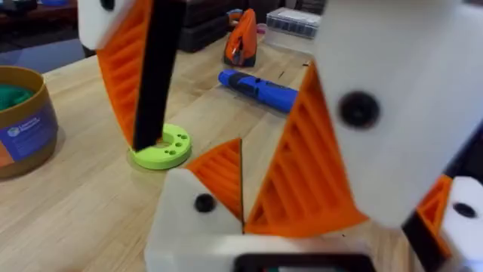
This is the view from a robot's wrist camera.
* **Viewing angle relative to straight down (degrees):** 53
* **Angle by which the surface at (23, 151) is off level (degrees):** 83
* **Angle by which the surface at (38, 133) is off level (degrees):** 85
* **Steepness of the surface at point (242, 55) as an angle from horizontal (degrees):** 83
